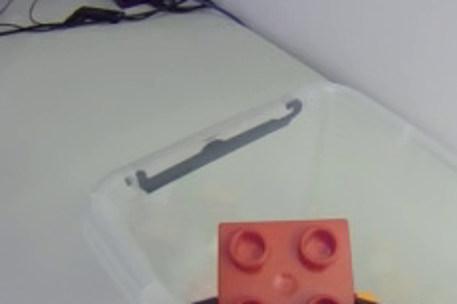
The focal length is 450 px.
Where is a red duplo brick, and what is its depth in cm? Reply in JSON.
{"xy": [287, 299], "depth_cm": 9.7}
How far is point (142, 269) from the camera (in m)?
0.18
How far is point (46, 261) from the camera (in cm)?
37.2
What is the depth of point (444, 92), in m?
0.52
